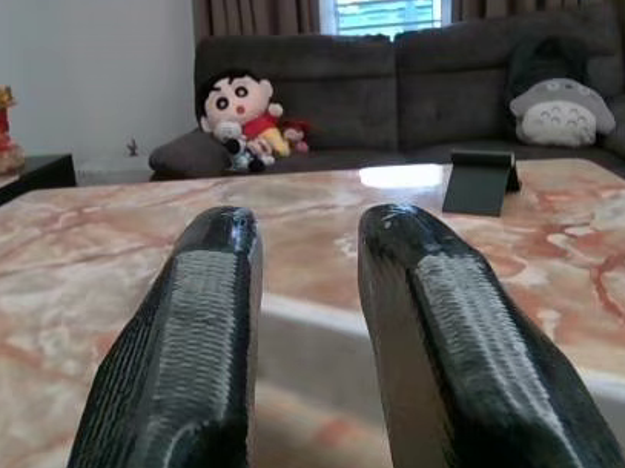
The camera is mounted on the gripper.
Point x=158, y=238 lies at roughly 0.720 metres from the camera.
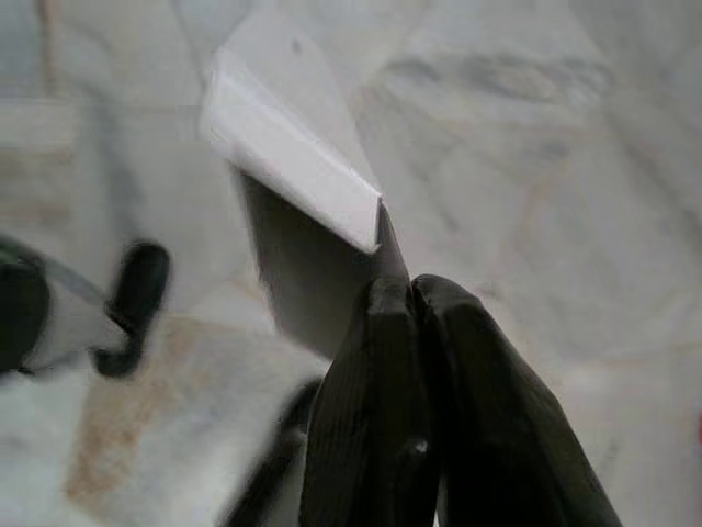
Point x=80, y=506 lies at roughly 0.605 metres from the camera.
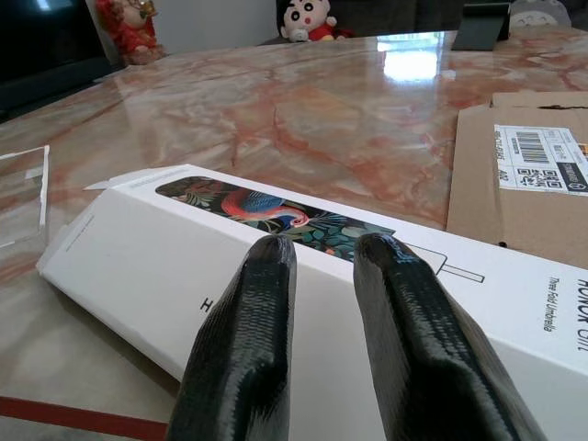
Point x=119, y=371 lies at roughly 0.161 metres from the camera.
